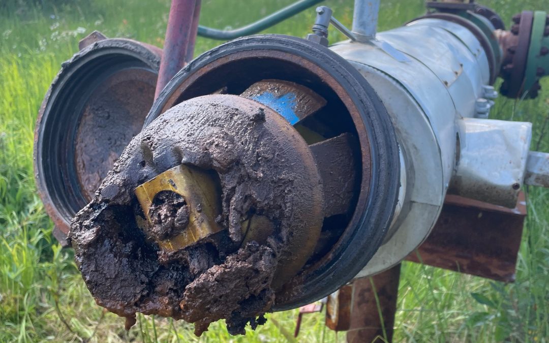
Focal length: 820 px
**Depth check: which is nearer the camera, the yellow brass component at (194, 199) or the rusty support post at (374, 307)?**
yellow brass component

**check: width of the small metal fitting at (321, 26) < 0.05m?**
yes

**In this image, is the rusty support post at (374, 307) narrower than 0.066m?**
no

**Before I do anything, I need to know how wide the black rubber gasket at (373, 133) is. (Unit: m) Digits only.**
0.37

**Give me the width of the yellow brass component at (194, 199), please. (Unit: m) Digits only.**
0.10

